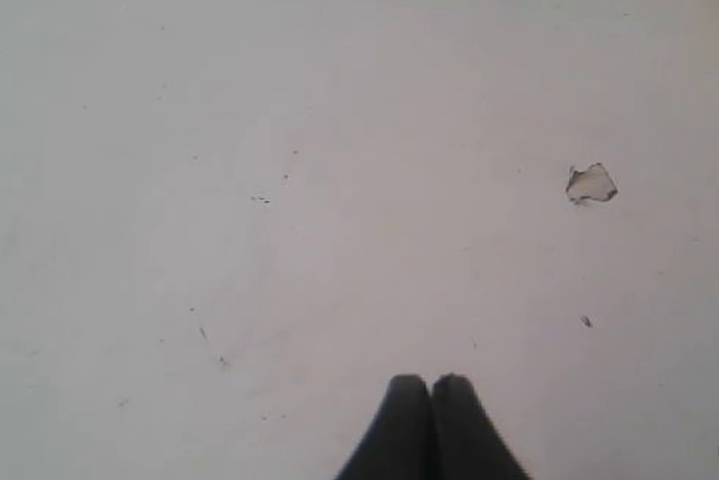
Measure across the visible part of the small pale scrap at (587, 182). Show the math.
Physical size ≈ 1.8 cm
Endpoints: (568, 184), (612, 181)
Size in pixels = √((612 − 568)² + (184 − 181)²) = 44 px
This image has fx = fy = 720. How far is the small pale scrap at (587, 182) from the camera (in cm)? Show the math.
Depth = focal length × physical size / size in pixels = 720 × 1.8 / 44 = 29.5 cm
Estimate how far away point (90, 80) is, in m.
0.38
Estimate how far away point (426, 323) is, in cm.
26.4
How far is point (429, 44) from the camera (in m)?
0.38
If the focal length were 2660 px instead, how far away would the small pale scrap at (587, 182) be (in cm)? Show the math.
Depth = focal length × physical size / size in pixels = 2660 × 1.8 / 44 = 108.8 cm
